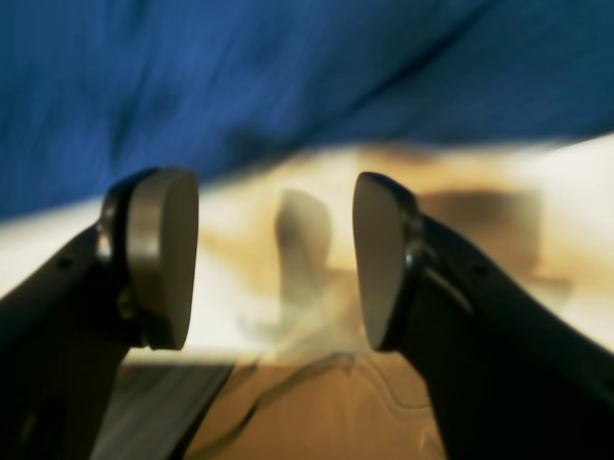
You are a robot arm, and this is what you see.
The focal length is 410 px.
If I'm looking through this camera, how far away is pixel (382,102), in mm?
Around 172 mm.
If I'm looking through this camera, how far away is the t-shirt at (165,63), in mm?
Around 186 mm.
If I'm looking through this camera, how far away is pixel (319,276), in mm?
Around 204 mm.
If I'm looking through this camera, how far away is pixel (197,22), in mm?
Around 177 mm.
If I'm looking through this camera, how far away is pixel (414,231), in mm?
Around 87 mm.
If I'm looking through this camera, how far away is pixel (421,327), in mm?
Around 87 mm.
